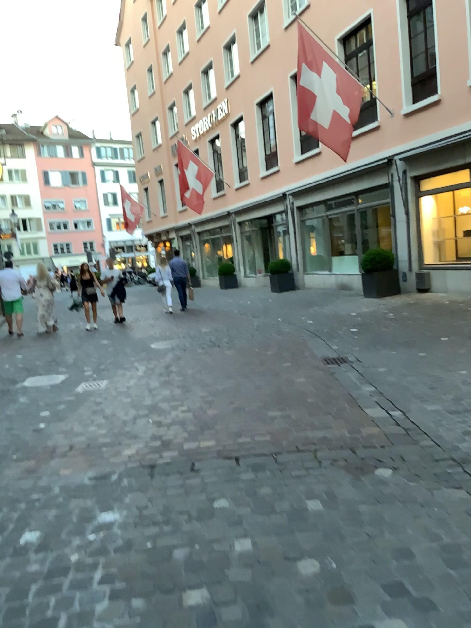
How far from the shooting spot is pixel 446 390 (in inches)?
172

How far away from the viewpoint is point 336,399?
4406 millimetres

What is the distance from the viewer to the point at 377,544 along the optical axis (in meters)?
2.22

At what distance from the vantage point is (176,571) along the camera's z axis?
7.02ft

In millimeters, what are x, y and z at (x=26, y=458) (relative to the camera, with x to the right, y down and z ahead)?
(-1481, 1083, 3729)

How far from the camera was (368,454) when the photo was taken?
10.6 ft

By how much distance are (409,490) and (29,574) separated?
1.86 m

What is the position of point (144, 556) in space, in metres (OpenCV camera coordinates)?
(-0.39, 1.09, 2.27)

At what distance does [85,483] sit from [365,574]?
71.2 inches

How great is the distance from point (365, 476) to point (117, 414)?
2.46 metres

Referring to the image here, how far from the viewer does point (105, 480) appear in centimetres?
317

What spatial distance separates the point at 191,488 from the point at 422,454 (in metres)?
1.41

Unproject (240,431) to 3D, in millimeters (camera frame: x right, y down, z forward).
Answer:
(44, 913, 3826)

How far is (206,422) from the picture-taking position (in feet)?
13.6

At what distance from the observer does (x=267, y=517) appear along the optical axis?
2520mm

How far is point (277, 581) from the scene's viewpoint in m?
2.01
